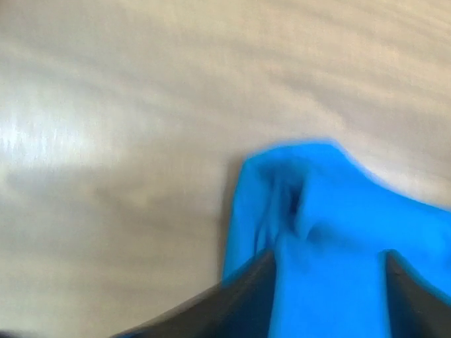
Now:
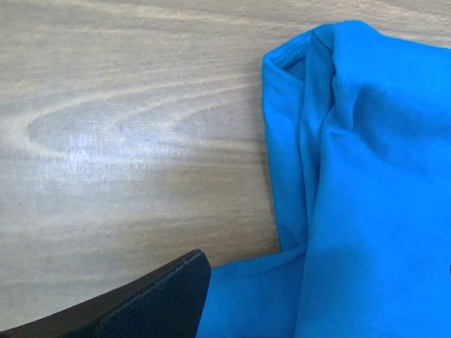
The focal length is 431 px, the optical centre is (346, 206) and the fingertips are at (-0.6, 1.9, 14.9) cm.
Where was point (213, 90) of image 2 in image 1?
[191, 174]
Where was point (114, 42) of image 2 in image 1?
[114, 117]
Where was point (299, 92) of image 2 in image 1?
[267, 201]
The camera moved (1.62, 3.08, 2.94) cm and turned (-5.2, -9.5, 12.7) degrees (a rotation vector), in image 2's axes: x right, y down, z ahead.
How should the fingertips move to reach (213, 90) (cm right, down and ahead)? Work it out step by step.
Same point in image 1: (191, 174)
Lens distortion: small
Without the rotation = (191, 174) rotated by (5.2, 9.5, -12.7) degrees = (259, 163)
Parallax in y = 163 - 90 = 73 px
Pixels from centre = 163 - 206 = -43 px
Depth = (focal length × move down - pixels from centre × move ahead) / parallax = (431 × 3.08 - (-43) × 2.94) / 73 = (1327.48 - (-126.42)) / 73 = 1453.9 / 73 = 19.9 cm
Right of the camera = (x - centre x) × depth / focal length = (213 - 346) × 19.9 / 431 = -6.1 cm
Down from the camera = (y - centre y) × depth / focal length = (90 - 206) × 19.9 / 431 = -5.4 cm
Offset = (right, down, depth) - fingertips = (-6.1, -5.4, 19.9) - (-0.6, 1.9, 14.9) = (-5.5, -7.3, 5.0) cm
Would closing now pinch that exact spot? no
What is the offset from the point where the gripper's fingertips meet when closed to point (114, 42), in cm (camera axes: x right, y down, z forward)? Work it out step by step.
Same point in image 1: (114, 117)
Lens distortion: small
Without the rotation = (114, 117) rotated by (5.2, 9.5, -12.7) degrees = (179, 127)
Parallax in y = 127 - 42 = 85 px
Pixels from centre = 127 - 206 = -79 px
Depth = (focal length × move down - pixels from centre × move ahead) / parallax = (431 × 3.08 - (-79) × 2.94) / 85 = (1327.48 - (-232.26)) / 85 = 1559.74 / 85 = 18.3 cm
Right of the camera = (x - centre x) × depth / focal length = (114 - 346) × 18.3 / 431 = -9.9 cm
Down from the camera = (y - centre y) × depth / focal length = (42 - 206) × 18.3 / 431 = -7.0 cm
Offset = (right, down, depth) - fingertips = (-9.9, -7.0, 18.3) - (-0.6, 1.9, 14.9) = (-9.3, -8.9, 3.4) cm
Would closing now pinch that exact spot? no
